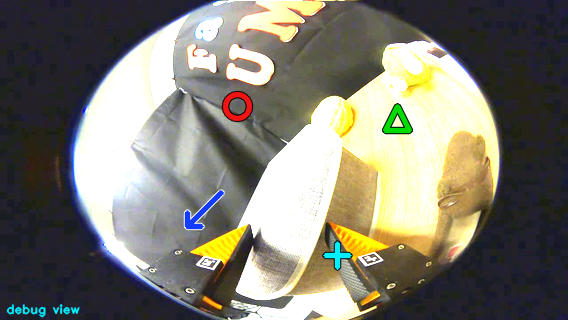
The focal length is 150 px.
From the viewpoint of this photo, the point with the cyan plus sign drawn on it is 3.7 in away.
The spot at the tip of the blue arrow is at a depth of 29.0 in.
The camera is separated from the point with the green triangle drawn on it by 9.3 in.
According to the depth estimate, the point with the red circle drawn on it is 35.5 in from the camera.
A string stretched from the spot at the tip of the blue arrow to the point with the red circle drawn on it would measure 40.3 in.
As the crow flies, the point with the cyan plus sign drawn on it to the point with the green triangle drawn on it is 12.5 in.
